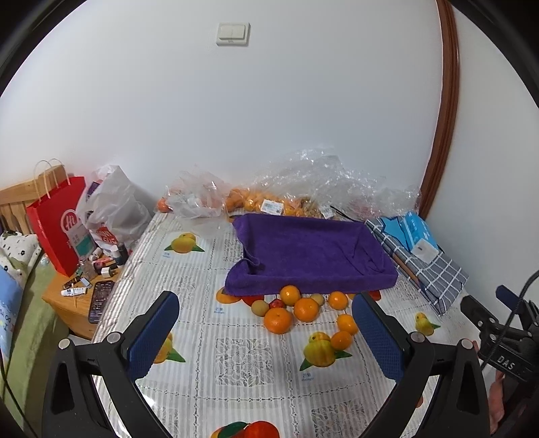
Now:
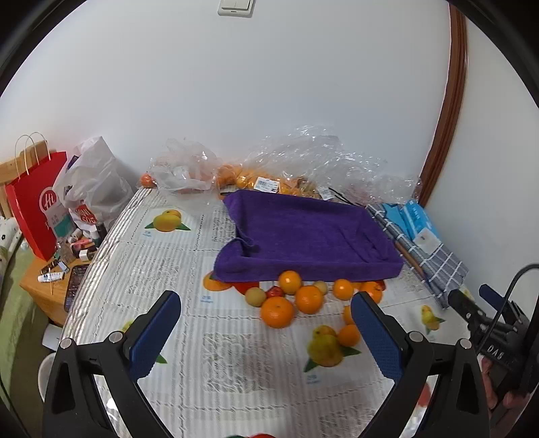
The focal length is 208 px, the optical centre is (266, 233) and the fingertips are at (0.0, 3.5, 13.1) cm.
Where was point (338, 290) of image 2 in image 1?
[333, 301]
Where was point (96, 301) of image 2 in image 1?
[124, 312]
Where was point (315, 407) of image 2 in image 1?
[308, 401]
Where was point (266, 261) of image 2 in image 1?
[269, 278]
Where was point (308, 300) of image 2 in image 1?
[304, 310]
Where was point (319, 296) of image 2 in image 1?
[315, 307]
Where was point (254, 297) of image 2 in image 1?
[258, 308]
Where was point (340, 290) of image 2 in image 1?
[335, 301]
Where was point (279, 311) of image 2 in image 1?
[279, 319]
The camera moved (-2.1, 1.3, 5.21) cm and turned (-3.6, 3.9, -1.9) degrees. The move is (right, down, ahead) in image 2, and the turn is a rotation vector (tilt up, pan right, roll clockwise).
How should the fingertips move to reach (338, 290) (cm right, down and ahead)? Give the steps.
Same point in image 1: (333, 301)
Lens distortion: small
Without the rotation = (333, 301) rotated by (3.6, -3.9, 1.9) degrees = (315, 288)
Shift in x = 315 − 338 = -23 px
Pixels from centre = 315 − 266 = 49 px
Depth = (focal length × move right − pixels from centre × move ahead) / shift = (208 × (-2.1) − 49 × 5.21) / (-23) = (-436.8 − 255.29) / (-23) = -692.09 / (-23) = 30.1 cm
Right of the camera ≈ 11.2 cm
Down from the camera ≈ 8.8 cm
From the fingertips = (right, down, depth) − fingertips = (11.2, 8.8, 30.1) − (0.0, 3.5, 13.1) = (11.2, 5.3, 17.0) cm
Is that point where the fingertips would close? no
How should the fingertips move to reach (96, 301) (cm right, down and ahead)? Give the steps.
Same point in image 1: (124, 312)
Lens distortion: too large to triangulate
Depth by eye ≈ 20.4 cm
Right of the camera ≈ -23.7 cm
Down from the camera ≈ 9.4 cm
From the fingertips = (right, down, depth) − fingertips = (-23.7, 9.4, 20.4) − (0.0, 3.5, 13.1) = (-23.7, 5.9, 7.3) cm
Is that point where the fingertips would close? no
